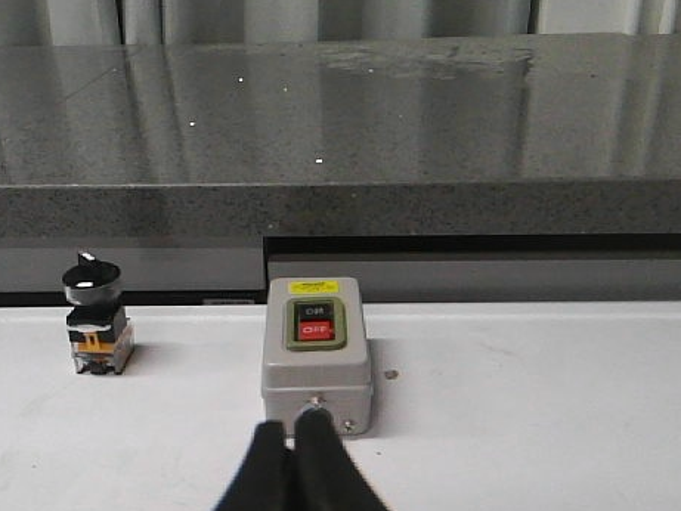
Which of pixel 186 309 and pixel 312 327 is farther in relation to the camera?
pixel 186 309

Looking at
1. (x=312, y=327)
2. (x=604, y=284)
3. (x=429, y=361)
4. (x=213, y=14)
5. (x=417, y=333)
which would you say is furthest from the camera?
(x=213, y=14)

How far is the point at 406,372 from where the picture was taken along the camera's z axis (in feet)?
1.49

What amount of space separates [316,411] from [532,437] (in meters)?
0.12

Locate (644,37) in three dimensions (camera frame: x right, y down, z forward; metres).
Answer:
(0.398, -0.286, 1.007)

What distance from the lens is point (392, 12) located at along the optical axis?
1091mm

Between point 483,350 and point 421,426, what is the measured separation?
0.09 meters

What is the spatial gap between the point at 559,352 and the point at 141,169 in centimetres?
31.2

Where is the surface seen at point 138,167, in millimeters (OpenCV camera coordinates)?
(-147, -64, 522)

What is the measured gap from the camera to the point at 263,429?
0.11 m

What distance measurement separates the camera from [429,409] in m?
0.42

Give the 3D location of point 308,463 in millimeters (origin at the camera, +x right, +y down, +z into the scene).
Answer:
(-4, 27, 94)

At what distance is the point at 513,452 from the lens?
1.277 ft

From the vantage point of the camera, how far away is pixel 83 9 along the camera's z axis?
101.8cm

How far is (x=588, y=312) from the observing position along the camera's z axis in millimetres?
528

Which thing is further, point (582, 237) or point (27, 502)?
point (582, 237)

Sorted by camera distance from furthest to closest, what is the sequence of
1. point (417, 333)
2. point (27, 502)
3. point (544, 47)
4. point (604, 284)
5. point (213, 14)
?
point (213, 14), point (544, 47), point (604, 284), point (417, 333), point (27, 502)

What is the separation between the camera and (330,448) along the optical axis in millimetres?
100

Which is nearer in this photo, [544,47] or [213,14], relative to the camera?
[544,47]

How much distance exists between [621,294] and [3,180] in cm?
44.5

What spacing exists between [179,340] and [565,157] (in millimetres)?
301

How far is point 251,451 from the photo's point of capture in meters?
0.10
